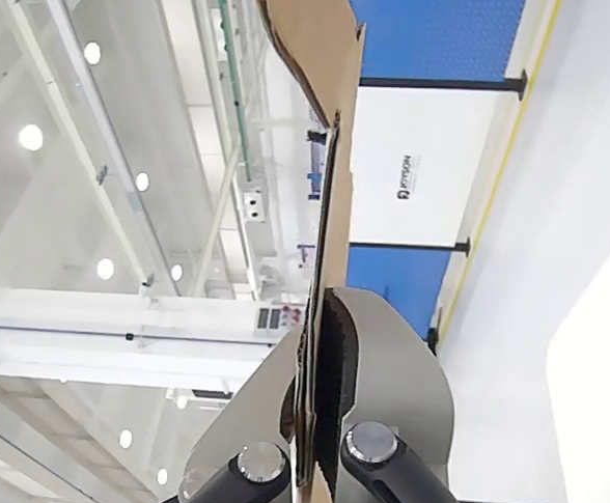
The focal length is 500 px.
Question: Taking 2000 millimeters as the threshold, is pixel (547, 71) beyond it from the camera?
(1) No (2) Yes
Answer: (2)

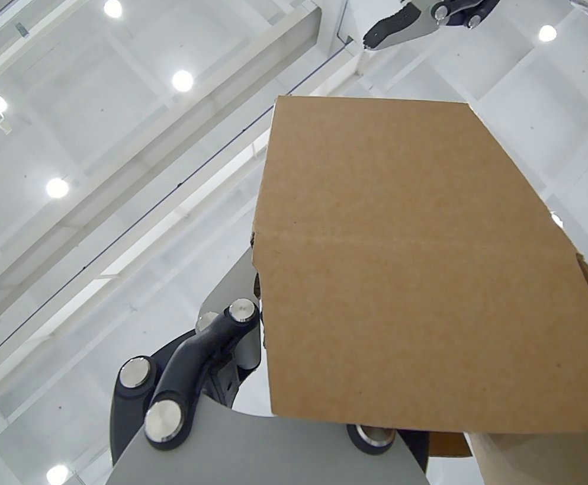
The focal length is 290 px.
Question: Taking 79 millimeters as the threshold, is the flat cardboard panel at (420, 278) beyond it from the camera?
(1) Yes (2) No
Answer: (2)

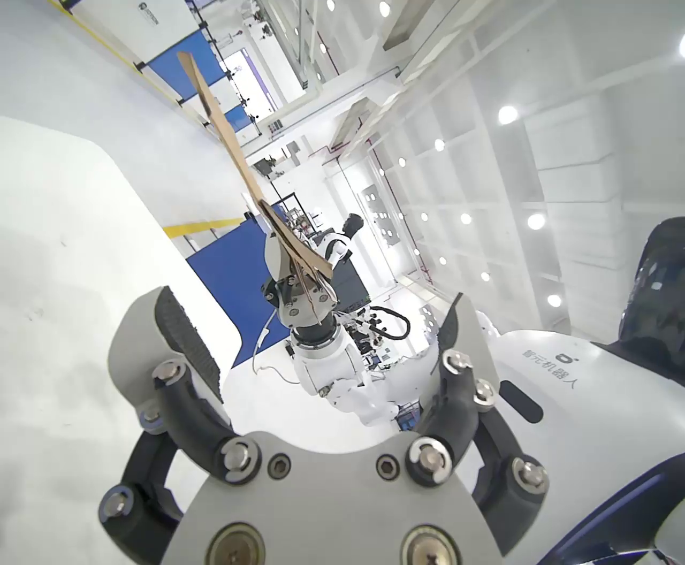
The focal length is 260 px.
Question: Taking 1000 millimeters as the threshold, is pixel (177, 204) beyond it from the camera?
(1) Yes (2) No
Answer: (1)

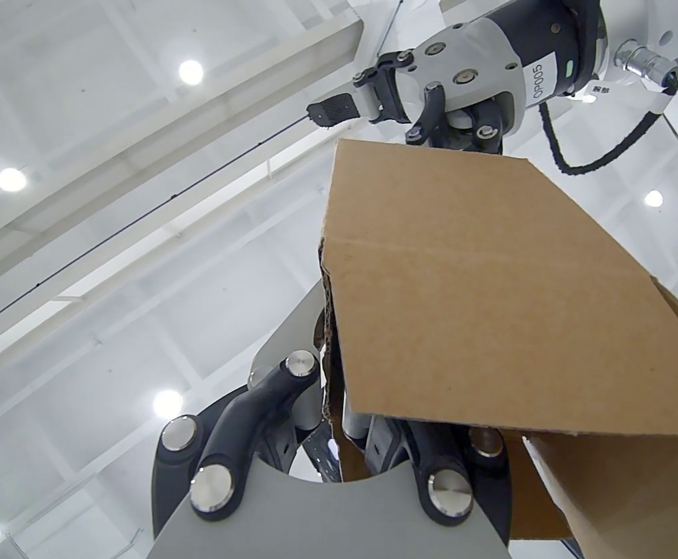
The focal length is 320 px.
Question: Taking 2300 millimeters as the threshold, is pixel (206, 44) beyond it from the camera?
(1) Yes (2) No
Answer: (1)

